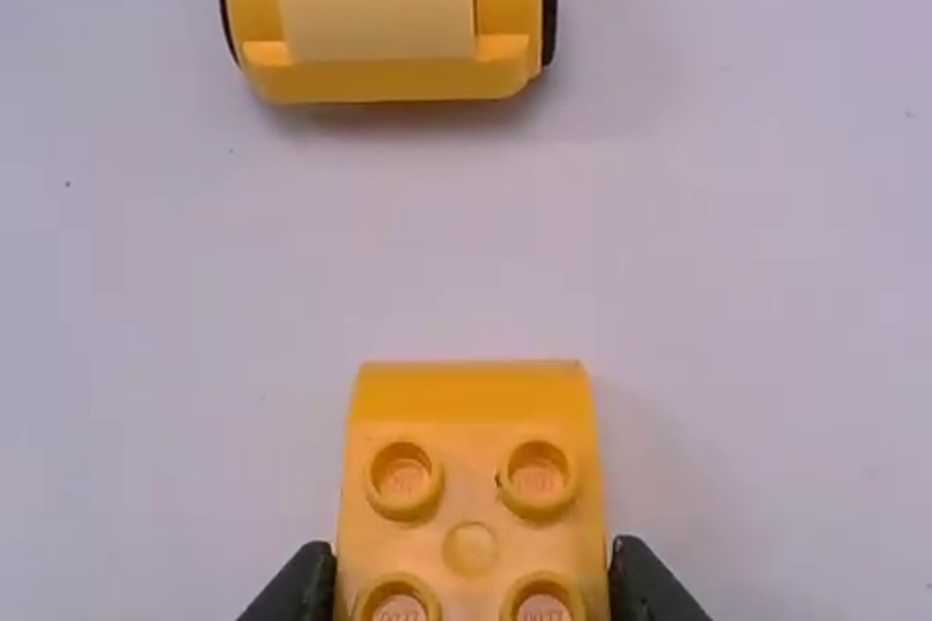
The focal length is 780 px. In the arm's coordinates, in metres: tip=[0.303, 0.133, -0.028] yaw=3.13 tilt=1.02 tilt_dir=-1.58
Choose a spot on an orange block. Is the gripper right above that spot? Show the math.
Orange block: at (469, 554)
Where the gripper would land: (477, 584)
Gap right in the picture ≈ -0.001 m
Gap up in the picture ≈ 0.001 m
Picture right, in the arm's axes = (cos(yaw), sin(yaw)) = (cos(3.13), sin(3.13)) = (-1.000, 0.012)
Picture up, in the arm's axes = (-sin(yaw), cos(yaw)) = (-0.012, -1.000)
Move = gap right × picture right + gap up × picture up = -0.001 × (-1.000, 0.012) + 0.001 × (-0.012, -1.000) = (0.001, -0.001) m
New position = tip + move = (0.303, 0.133) + (0.001, -0.001) = (0.304, 0.132) m
Distance to move = √(0.001² + (-0.001)²) = 0.001 m
Lined up (within 0.02 m)? 0.001 < 0.02, so yes
